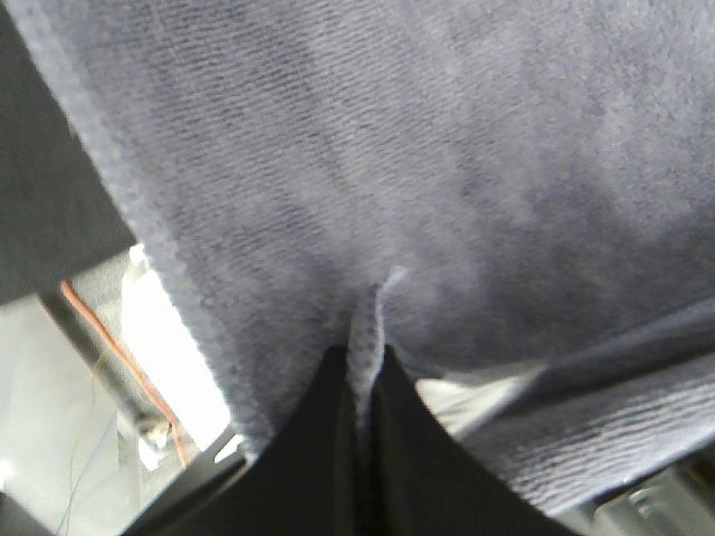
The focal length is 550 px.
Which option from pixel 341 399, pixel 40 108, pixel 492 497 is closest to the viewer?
pixel 492 497

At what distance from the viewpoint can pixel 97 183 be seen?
193 millimetres

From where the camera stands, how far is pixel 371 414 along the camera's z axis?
3.60 inches

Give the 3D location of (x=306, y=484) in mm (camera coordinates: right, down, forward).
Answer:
(-6, 30, 69)

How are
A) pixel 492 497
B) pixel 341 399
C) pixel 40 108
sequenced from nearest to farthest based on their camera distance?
1. pixel 492 497
2. pixel 341 399
3. pixel 40 108

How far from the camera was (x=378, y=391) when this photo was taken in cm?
9.6

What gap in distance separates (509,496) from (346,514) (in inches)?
0.79

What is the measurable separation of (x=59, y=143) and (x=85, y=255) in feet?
0.147

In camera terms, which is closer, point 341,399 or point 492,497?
point 492,497

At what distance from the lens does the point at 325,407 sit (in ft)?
0.296

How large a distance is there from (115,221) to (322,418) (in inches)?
5.79

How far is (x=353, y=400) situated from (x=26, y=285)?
0.164 meters

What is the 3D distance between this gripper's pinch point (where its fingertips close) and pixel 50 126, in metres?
0.132

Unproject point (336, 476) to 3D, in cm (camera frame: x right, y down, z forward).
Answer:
(-0.2, 3.0, 7.1)

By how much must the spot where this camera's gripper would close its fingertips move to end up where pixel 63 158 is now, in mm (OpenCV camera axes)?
(-97, -60, 64)

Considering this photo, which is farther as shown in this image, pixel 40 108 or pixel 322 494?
pixel 40 108

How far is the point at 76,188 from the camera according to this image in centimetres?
19.1

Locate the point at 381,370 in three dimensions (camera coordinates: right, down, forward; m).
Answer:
(0.005, 0.024, 0.104)

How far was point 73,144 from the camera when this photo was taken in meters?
0.183

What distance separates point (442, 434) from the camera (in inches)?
3.26

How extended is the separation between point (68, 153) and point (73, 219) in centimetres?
2.5

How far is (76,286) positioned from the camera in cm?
21.3

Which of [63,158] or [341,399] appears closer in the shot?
[341,399]

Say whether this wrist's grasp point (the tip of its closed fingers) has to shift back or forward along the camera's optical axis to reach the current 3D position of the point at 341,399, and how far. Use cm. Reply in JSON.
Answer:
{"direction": "back", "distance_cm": 2.8}

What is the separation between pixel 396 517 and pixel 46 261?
0.185 metres

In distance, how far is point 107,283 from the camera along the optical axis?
0.216m
